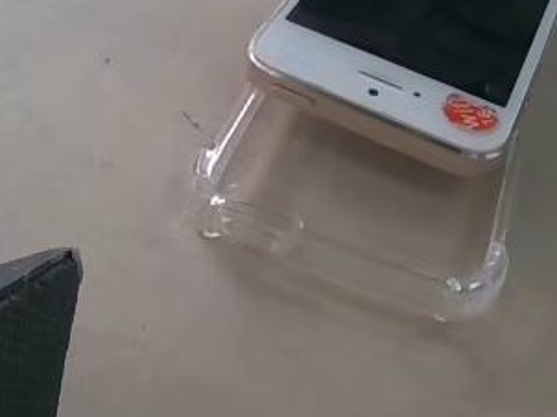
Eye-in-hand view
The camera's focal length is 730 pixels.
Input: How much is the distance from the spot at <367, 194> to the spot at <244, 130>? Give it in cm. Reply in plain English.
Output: Just about 3.2 cm.
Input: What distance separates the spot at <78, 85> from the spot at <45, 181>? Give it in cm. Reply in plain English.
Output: Looks like 3.0 cm.
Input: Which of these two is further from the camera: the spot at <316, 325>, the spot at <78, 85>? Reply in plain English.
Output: My answer is the spot at <78, 85>.
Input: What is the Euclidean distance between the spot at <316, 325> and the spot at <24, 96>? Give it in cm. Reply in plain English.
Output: Close to 8.5 cm.
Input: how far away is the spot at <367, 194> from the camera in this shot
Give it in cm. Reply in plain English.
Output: Roughly 15.7 cm.
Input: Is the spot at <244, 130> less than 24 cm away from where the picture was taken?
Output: Yes.
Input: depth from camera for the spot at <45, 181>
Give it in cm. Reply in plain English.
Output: 14.9 cm, roughly.
